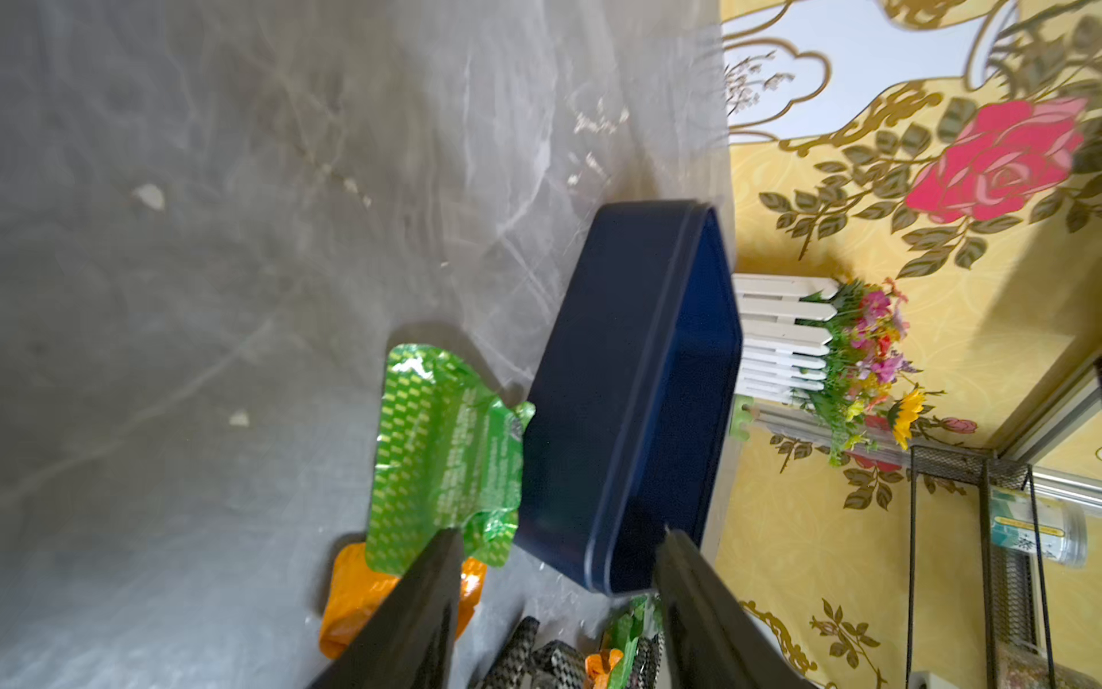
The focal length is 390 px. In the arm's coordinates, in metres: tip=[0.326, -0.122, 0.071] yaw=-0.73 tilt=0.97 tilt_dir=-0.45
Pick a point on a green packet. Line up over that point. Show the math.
Green packet: at (446, 459)
Where the gripper would land: (436, 486)
Error right in the picture ≈ 0.005 m
Error up in the picture ≈ 0.006 m
Picture right, in the arm's axes = (cos(yaw), sin(yaw)) = (cos(-0.73), sin(-0.73)) = (0.745, -0.667)
Picture up, in the arm's axes = (-sin(yaw), cos(yaw)) = (0.667, 0.745)
Move = error right × picture right + error up × picture up = 0.005 × (0.745, -0.667) + 0.006 × (0.667, 0.745) = (0.008, 0.001) m
New position = tip + move = (0.326, -0.122) + (0.008, 0.001) = (0.334, -0.121) m
Distance to move = √(0.008² + 0.001²) = 0.008 m
Lined up before moving (within 0.02 m)? 0.008 < 0.02, so yes
